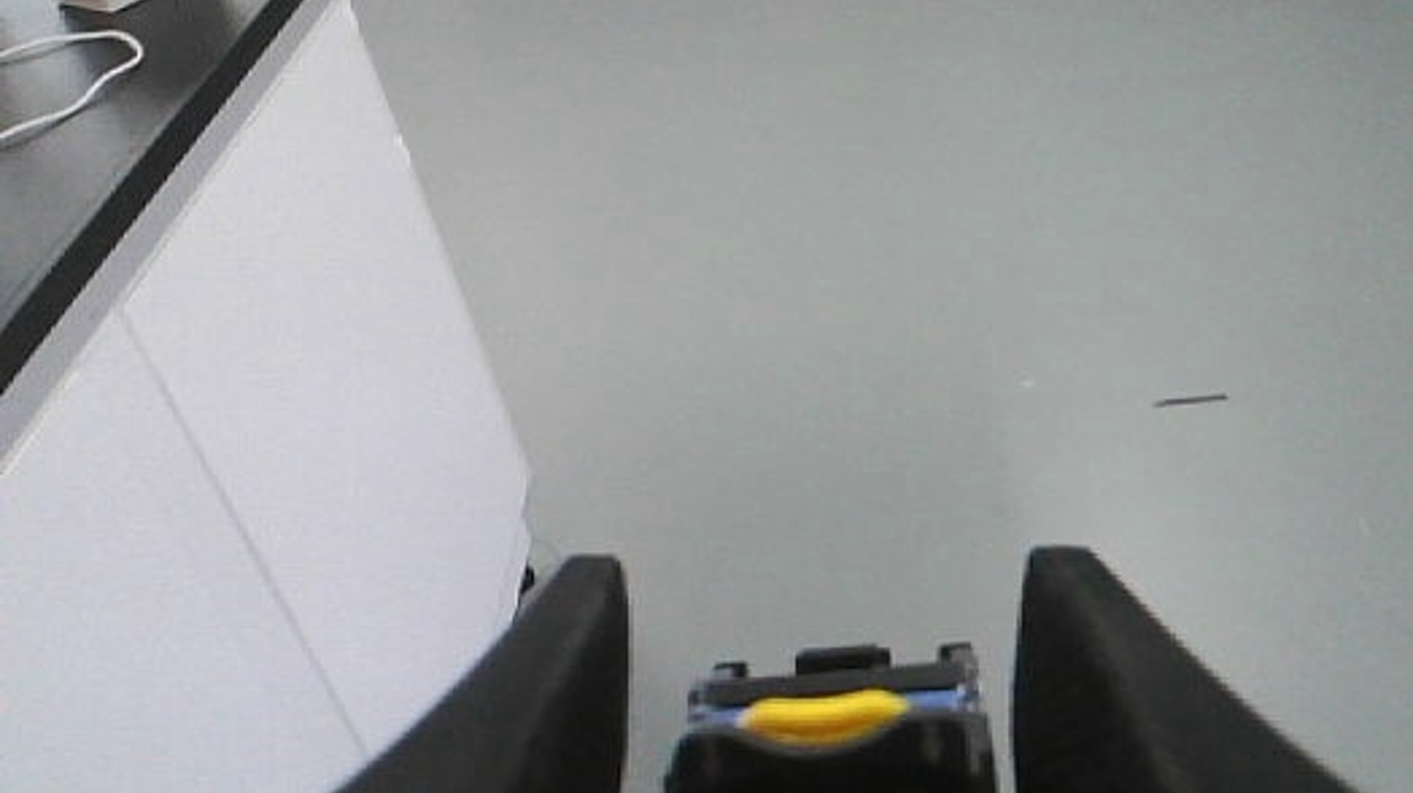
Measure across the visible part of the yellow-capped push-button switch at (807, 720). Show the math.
True size ≈ 1.4 cm
Endpoints: (743, 727), (906, 710)
Size in the image = sqrt((906 - 743)^2 + (727 - 710)^2) = 164 px
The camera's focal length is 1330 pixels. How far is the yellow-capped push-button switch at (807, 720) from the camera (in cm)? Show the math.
Depth = focal length * true size / size in the image = 1330 * 1.4 / 164 = 11.4 cm
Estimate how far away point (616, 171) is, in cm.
238.2
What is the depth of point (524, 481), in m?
1.561
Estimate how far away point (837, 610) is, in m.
1.454
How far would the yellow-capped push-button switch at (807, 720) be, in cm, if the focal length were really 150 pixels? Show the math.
Depth = focal length * true size / size in the image = 150 * 1.4 / 164 = 1.3 cm
